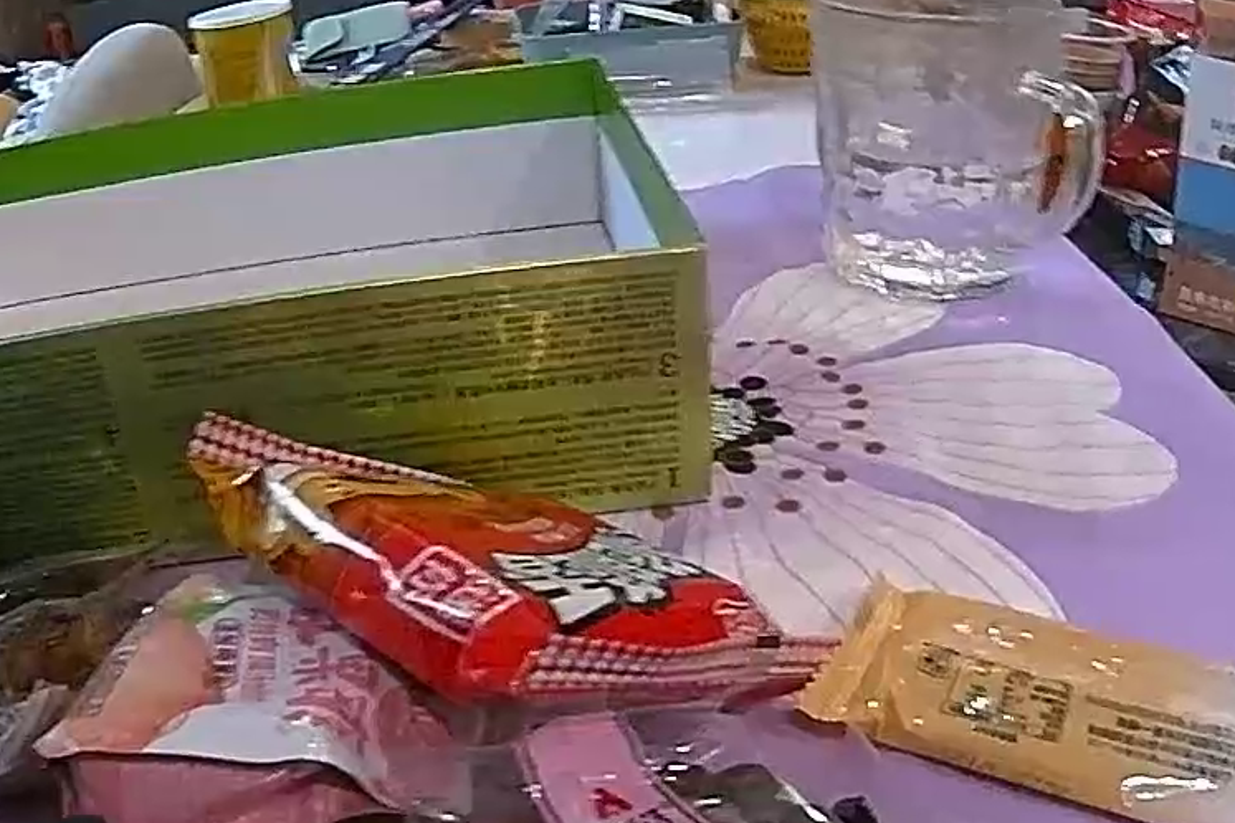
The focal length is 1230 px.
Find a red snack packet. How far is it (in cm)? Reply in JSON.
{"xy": [486, 592], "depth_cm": 19.6}
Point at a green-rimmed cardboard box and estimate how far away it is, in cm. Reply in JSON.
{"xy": [440, 197], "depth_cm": 46.5}
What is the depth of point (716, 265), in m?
0.433
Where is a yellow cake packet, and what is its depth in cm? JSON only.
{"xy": [1148, 734], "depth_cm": 21.3}
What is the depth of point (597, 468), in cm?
30.2
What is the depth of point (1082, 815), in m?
0.210
